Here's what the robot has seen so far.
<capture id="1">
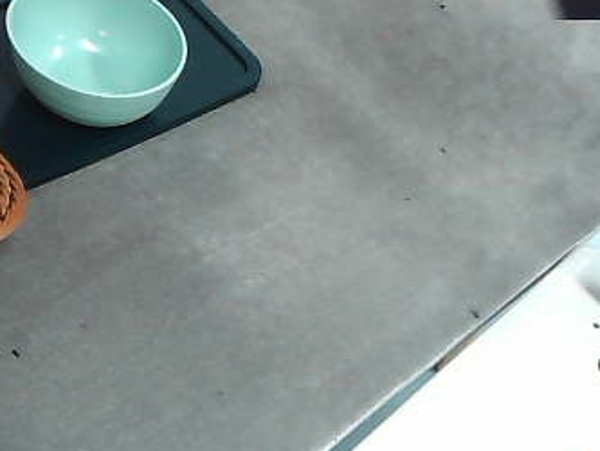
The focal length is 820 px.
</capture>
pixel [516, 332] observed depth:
592 mm.
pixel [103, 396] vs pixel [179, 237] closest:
Pixel [103, 396].
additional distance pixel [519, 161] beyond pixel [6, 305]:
243 mm.
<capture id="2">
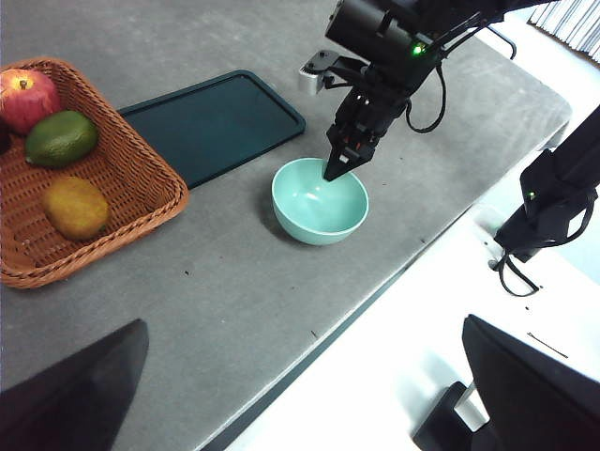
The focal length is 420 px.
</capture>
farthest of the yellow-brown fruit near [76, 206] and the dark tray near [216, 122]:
The dark tray.
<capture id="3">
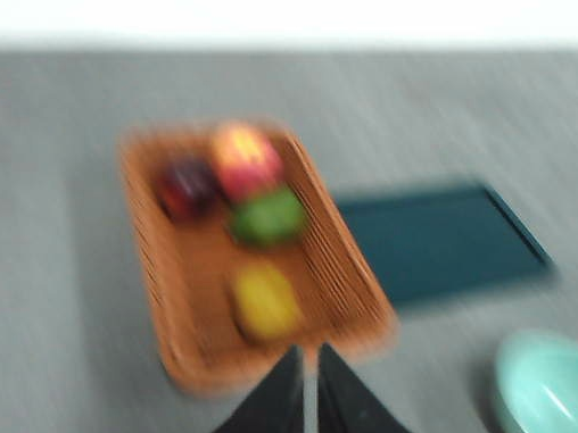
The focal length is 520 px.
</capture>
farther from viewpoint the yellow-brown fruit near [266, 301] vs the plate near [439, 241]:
The plate.
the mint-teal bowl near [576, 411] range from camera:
451 mm.
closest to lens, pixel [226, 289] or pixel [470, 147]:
Pixel [226, 289].
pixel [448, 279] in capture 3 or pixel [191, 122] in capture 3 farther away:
Pixel [191, 122] in capture 3.
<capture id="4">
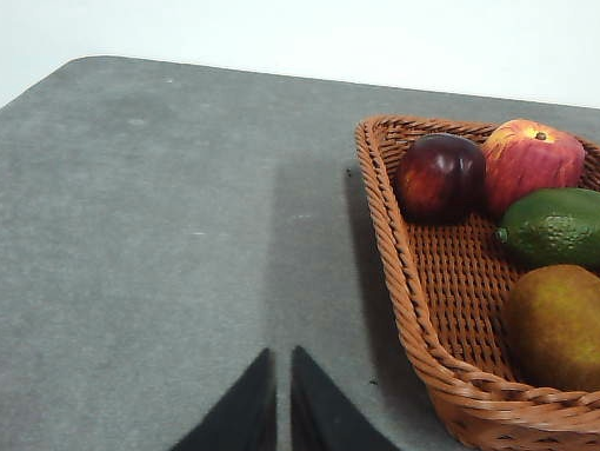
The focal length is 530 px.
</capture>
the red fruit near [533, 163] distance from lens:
365 mm.
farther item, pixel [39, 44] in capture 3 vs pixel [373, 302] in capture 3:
Pixel [39, 44] in capture 3.
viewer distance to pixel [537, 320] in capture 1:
606 mm.
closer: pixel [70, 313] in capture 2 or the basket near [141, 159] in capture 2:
Pixel [70, 313] in capture 2.
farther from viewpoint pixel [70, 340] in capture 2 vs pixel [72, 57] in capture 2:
Pixel [72, 57] in capture 2.
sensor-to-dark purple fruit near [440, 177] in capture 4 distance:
364 mm.
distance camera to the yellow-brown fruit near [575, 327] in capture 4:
246 mm.
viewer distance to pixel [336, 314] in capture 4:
310 mm.
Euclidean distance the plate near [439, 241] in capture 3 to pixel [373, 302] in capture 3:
191 mm.
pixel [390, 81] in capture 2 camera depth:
442 mm.
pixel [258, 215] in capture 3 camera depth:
507 mm.
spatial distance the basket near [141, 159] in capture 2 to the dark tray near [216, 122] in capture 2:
171 mm.
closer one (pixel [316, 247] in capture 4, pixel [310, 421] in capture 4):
Pixel [310, 421] in capture 4.
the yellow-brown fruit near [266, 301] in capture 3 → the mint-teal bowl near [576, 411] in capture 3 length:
296 mm.
